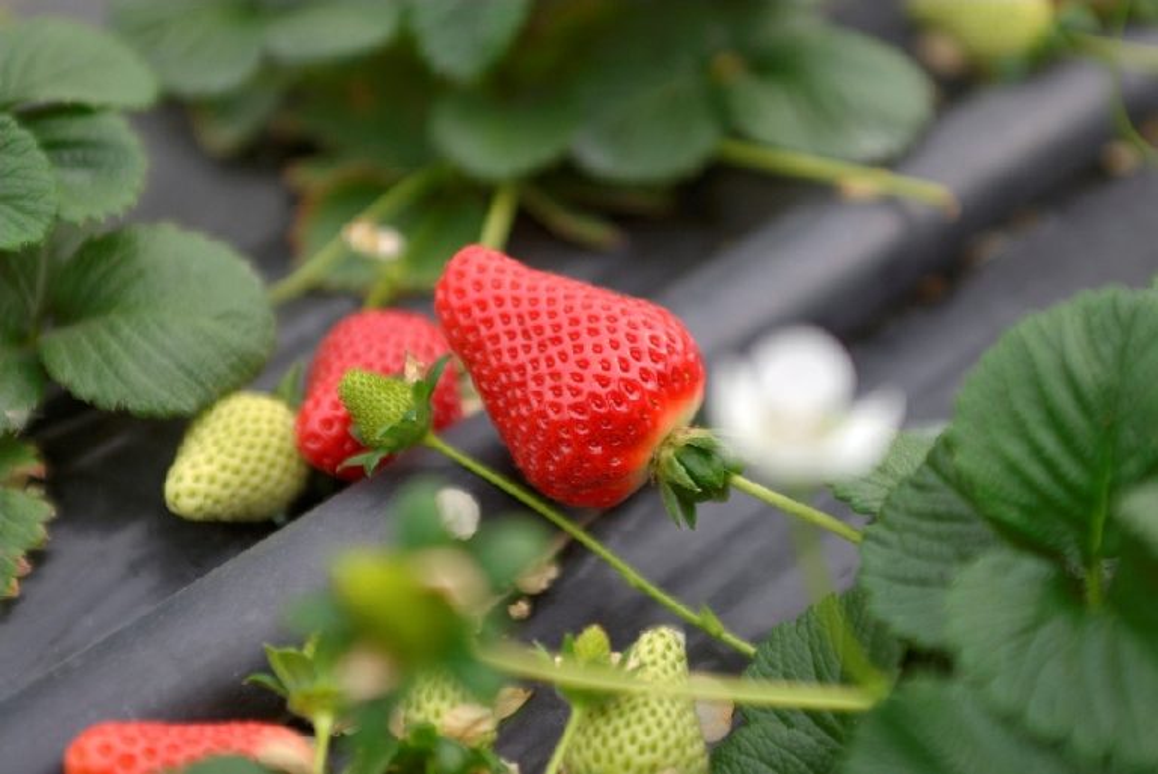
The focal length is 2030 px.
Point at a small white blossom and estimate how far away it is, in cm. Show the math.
Location: (802, 411)
Endpoints: (713, 379), (891, 441)
Span in the image = √((891 − 713)² + (441 − 379)²) = 188 px
True span ≈ 2.9 cm
Distance from the camera = focal length × true span / span in the image = 2030 × 2.9 / 188 = 31.3 cm
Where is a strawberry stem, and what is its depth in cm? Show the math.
Location: (683, 690)
Endpoints: (478, 657), (879, 699)
Span in the image = √((879 − 478)² + (699 − 657)²) = 403 px
True span ≈ 6.0 cm
Distance from the camera = focal length × true span / span in the image = 2030 × 6.0 / 403 = 30.2 cm
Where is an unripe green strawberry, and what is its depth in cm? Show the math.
Location: (237, 462)
Endpoints: (174, 512), (293, 417)
Span in the image = √((293 − 174)² + (512 − 417)²) = 152 px
True span ≈ 2.7 cm
Distance from the camera = focal length × true span / span in the image = 2030 × 2.7 / 152 = 36.1 cm
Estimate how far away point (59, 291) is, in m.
0.37
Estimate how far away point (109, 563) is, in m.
0.37
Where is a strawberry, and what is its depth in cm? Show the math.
Location: (570, 373)
Endpoints: (447, 267), (658, 448)
Span in the image = √((658 − 447)² + (448 − 267)²) = 278 px
True span ≈ 4.6 cm
Distance from the camera = focal length × true span / span in the image = 2030 × 4.6 / 278 = 33.6 cm
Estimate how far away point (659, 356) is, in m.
0.34
